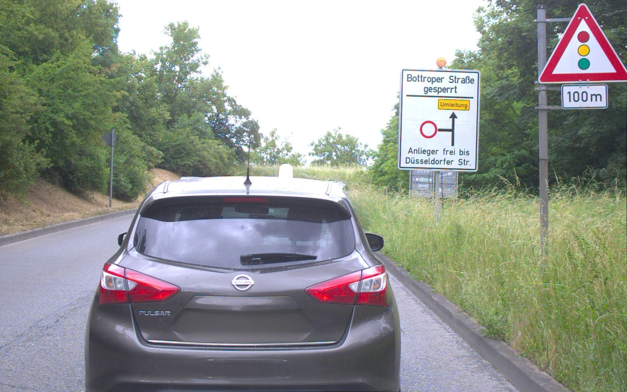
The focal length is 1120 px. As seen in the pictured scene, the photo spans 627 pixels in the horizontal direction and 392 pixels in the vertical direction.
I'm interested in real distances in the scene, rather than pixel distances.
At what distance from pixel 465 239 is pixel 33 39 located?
2432cm

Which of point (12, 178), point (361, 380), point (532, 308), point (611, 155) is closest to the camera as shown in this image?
point (361, 380)

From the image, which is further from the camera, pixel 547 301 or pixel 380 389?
pixel 547 301

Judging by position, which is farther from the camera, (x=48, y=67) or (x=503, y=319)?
(x=48, y=67)

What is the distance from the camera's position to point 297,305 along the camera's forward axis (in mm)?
5788

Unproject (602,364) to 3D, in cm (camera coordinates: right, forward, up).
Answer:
(180, 694, -106)

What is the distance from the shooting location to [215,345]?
5796 millimetres

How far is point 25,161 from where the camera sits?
30453 millimetres

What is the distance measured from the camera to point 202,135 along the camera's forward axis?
73353mm

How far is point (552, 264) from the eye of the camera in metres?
9.22

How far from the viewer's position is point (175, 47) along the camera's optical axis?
257 ft

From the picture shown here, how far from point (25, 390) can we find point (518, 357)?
3.83 metres

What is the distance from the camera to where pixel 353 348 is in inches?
229

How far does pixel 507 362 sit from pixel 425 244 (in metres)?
8.15

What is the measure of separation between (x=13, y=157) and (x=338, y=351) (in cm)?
2601

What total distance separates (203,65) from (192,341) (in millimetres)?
74653

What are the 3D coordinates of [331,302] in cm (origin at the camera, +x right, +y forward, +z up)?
(10, 589, -58)

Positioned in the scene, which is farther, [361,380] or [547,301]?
[547,301]

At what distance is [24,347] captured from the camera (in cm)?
992

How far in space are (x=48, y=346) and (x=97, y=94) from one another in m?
25.3

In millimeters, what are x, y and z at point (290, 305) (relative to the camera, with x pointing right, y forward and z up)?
(-110, 5822, -589)

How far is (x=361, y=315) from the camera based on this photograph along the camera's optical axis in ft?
19.3

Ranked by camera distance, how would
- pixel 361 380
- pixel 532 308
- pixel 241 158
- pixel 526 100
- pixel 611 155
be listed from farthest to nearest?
pixel 241 158, pixel 611 155, pixel 526 100, pixel 532 308, pixel 361 380
